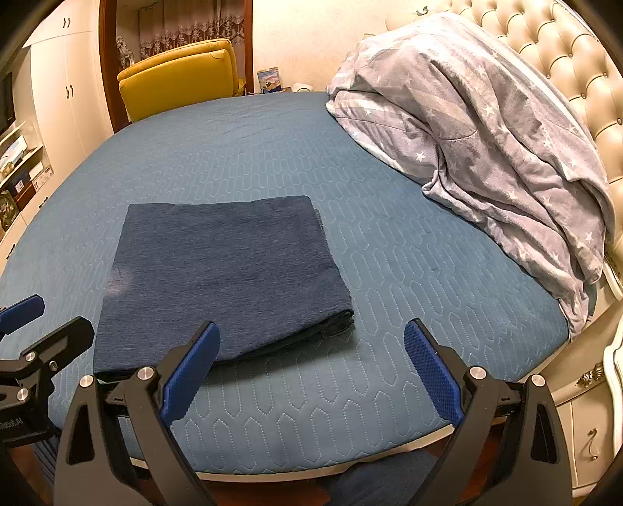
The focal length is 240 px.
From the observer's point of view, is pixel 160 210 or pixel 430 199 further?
pixel 430 199

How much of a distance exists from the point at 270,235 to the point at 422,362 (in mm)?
241

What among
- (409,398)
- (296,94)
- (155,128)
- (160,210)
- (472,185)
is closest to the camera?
(409,398)

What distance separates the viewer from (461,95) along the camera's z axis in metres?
0.315

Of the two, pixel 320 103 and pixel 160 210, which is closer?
pixel 160 210

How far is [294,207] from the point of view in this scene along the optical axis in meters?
0.327

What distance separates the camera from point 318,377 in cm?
22.3

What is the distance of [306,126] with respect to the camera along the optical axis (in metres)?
0.720

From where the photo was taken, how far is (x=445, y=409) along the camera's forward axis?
61 mm

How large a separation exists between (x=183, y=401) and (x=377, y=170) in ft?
1.822

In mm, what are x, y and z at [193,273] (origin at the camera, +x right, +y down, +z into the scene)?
(-137, 17, 252)

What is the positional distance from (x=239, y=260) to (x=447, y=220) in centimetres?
37.5

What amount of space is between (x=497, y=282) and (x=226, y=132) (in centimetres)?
83.4

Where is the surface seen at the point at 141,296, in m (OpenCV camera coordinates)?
(-0.199, 0.044, 0.226)

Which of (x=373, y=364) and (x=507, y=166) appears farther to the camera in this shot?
(x=507, y=166)

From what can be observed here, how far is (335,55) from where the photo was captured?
1.501 metres

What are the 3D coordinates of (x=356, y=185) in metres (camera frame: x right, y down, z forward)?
(0.085, -0.145, 0.462)

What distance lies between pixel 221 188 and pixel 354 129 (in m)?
0.451

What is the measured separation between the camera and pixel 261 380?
0.217m

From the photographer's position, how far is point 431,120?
0.369 metres

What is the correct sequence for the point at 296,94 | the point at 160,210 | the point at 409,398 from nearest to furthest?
the point at 409,398
the point at 160,210
the point at 296,94

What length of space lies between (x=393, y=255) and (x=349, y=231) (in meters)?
0.076

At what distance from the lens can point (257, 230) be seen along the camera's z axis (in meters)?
0.301
